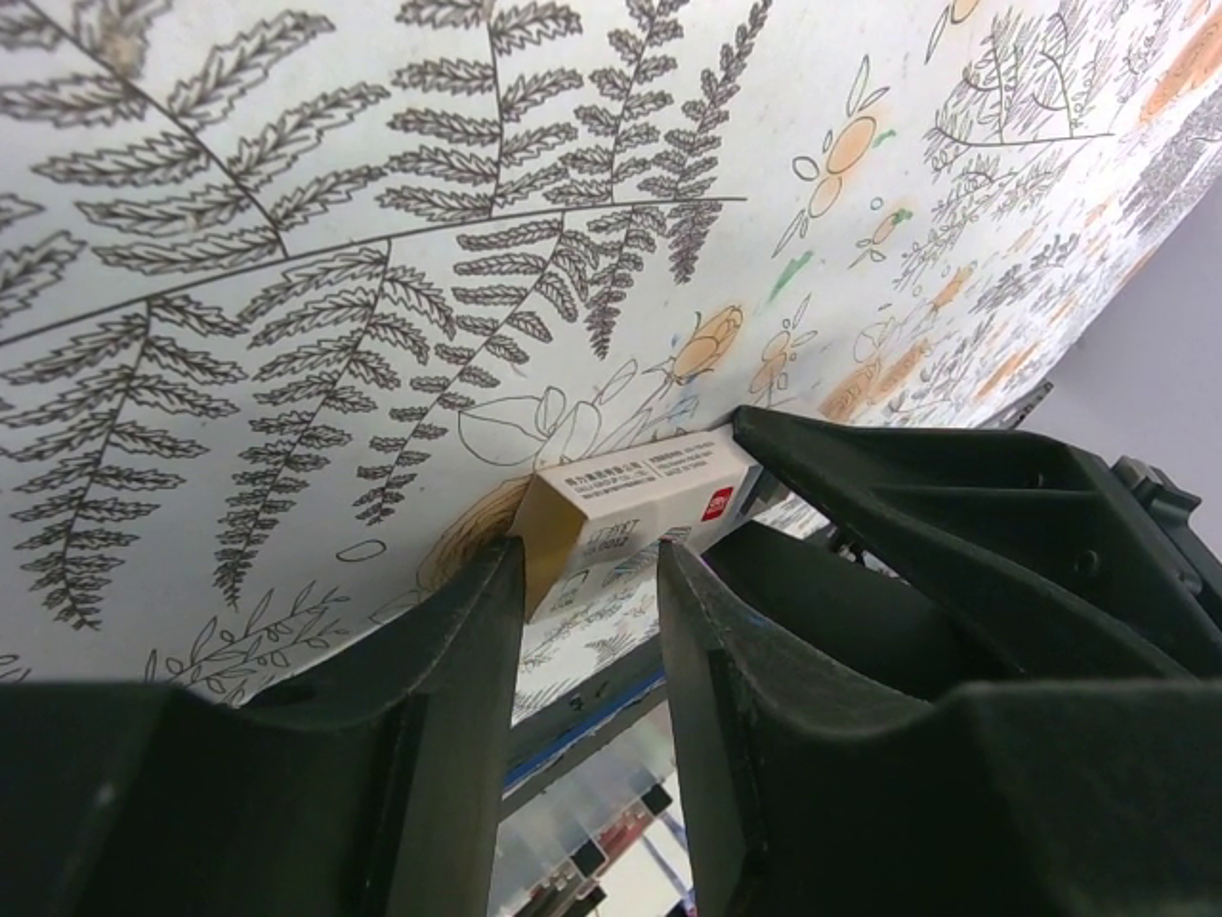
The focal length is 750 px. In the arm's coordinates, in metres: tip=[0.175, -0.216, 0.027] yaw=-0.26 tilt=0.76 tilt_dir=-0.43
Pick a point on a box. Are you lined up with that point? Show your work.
Box: at (592, 520)
Where the gripper would land if lowered vertically: (589, 556)
Error right in the image ≈ -0.001 m
Error up in the image ≈ 0.017 m
Image right, in the arm's axes = (cos(yaw), sin(yaw)) = (cos(-0.26), sin(-0.26)) = (0.966, -0.257)
Image up, in the arm's axes = (-sin(yaw), cos(yaw)) = (0.257, 0.966)
Move = error right × image right + error up × image up = -0.001 × (0.966, -0.257) + 0.017 × (0.257, 0.966) = (0.003, 0.017) m
New position = tip + move = (0.175, -0.216) + (0.003, 0.017) = (0.178, -0.199) m
Length of the move = √(0.003² + 0.017²) = 0.017 m
Lined up (within 0.02 m)? 0.017 < 0.02, so yes
